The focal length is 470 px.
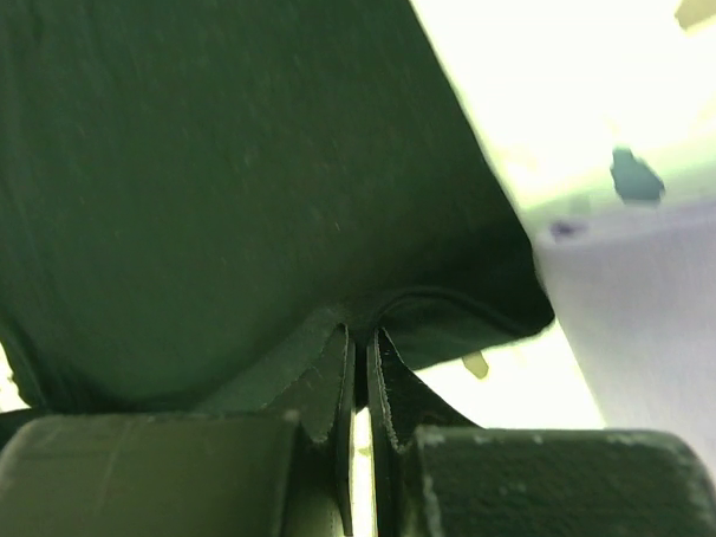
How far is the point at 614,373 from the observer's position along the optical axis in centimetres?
14.7

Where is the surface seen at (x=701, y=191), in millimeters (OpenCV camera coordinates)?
(106, -24, 140)

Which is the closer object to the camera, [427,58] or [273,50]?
[427,58]

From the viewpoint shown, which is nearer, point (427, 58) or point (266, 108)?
point (427, 58)

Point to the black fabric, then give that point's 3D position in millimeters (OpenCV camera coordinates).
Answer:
[215,165], at (-74, -54, 245)

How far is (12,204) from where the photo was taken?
0.39 metres

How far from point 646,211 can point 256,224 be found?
0.584ft

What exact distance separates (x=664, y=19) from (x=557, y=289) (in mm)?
82

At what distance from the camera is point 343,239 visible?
0.728ft

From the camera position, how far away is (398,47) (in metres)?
0.17

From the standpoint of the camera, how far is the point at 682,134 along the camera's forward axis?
137 millimetres

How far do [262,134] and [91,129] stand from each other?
13.8cm

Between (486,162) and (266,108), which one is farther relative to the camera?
(266,108)

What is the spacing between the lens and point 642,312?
13.0 cm

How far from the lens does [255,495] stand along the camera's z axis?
1.20 inches

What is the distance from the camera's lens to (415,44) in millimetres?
167

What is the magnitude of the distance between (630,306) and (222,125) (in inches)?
7.62

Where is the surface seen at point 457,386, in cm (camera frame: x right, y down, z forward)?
(4.9, 5.7, 22.4)
